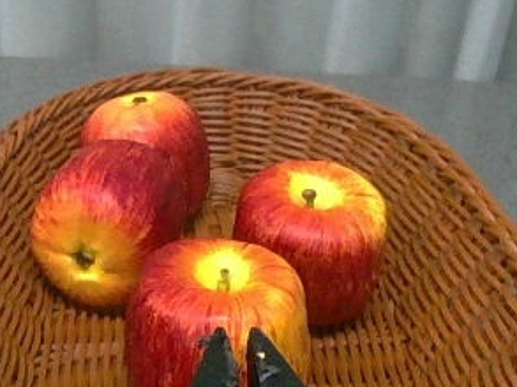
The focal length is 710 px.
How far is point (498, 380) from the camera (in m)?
0.249
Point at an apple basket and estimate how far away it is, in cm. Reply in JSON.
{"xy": [468, 386], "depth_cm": 26.3}
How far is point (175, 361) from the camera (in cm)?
22.8
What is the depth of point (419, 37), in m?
0.659
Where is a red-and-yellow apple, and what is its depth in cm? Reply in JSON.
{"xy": [112, 204], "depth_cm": 29.0}
